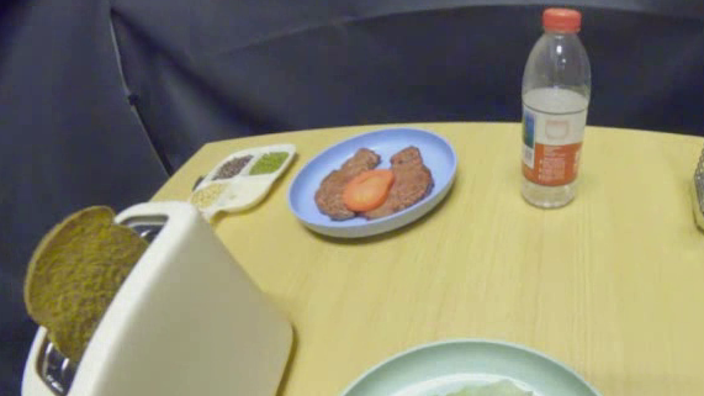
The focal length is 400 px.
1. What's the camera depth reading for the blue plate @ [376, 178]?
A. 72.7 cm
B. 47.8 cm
B.
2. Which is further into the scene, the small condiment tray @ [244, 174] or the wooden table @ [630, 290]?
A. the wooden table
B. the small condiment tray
B.
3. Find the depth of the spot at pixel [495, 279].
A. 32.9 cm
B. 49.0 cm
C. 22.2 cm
A.
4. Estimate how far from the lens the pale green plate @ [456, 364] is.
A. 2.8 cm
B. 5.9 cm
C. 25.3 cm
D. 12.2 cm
C.
